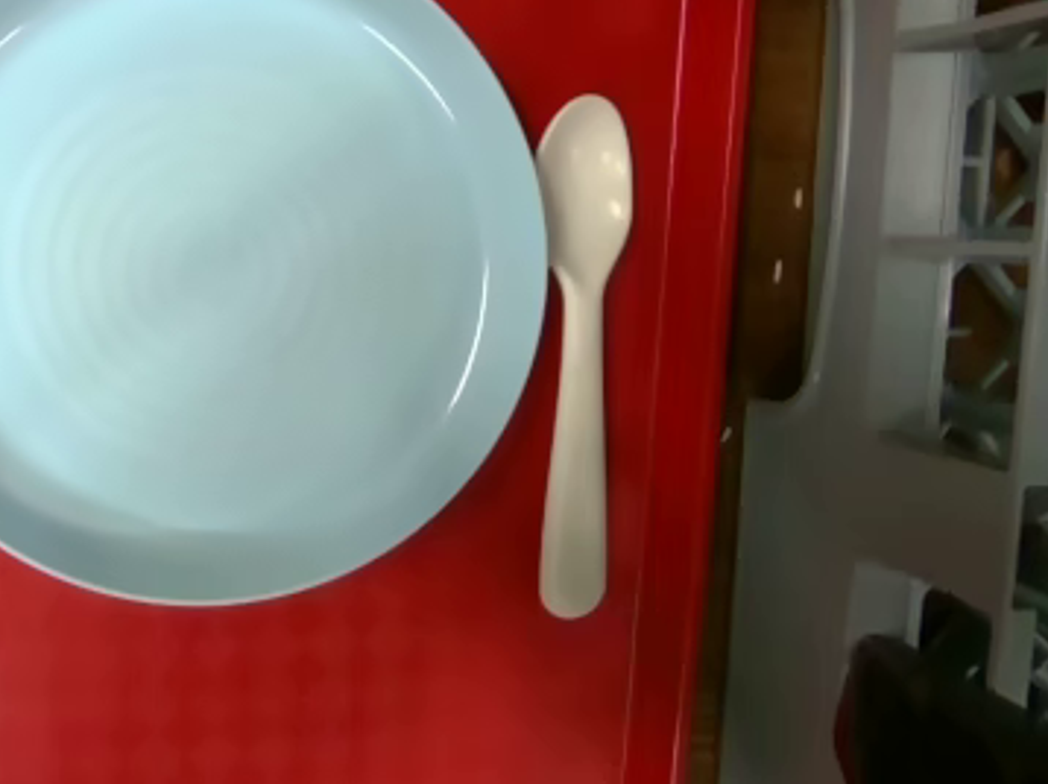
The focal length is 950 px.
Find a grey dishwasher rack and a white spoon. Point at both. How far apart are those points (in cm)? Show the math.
Grey dishwasher rack: pixel (821, 434), depth ≈ 27.6 cm
White spoon: pixel (578, 349), depth ≈ 28.5 cm
Gap across the image ≈ 7.4 cm
Depth gap = 28.5 - 27.6 = 0.9 cm
Distance = √(gap across the image² + depth gap²) = √(7.4² + 0.9²) = 7.5 cm
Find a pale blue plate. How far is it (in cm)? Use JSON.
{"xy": [194, 247], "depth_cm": 26.8}
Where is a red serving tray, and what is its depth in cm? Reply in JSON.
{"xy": [182, 697], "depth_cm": 28.6}
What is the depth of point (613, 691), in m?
0.310
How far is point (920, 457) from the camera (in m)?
0.240
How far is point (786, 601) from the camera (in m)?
0.293
